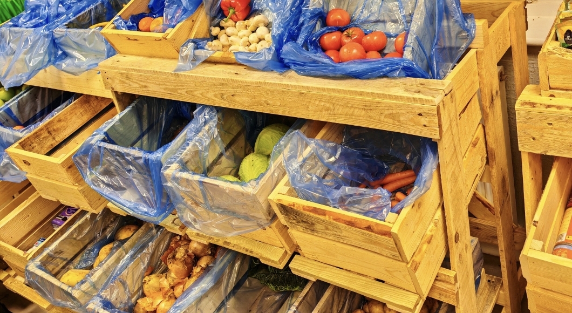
Input: Grasp planning: width of the wooden crate at <369, 236>?
Output: 0.35 metres.
Input: Before I do anything, I need to know how wide the empty wooden crate at <60, 152> is.
Output: 0.35 metres.
Input: depth from camera for the wooden crate at <369, 236>
Output: 1.73 metres.
Input: Which one is closer up, the empty wooden crate at <60, 152> or the blue plastic liner at <356, 168>?
Output: The blue plastic liner.
Input: Measure longest side of the wooden plank at <355, 264>.
Output: 0.35 metres.
Input: please estimate depth for the bunch of carrot
Output: 1.93 metres.
